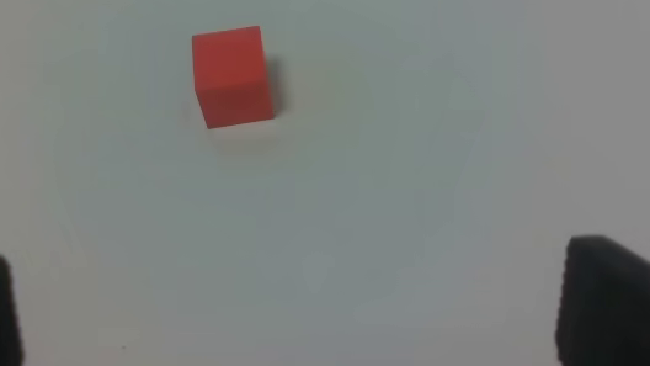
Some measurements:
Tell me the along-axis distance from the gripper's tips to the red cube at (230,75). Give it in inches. 10.5 in or so.
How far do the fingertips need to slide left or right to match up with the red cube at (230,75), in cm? That's 1.6 cm left.
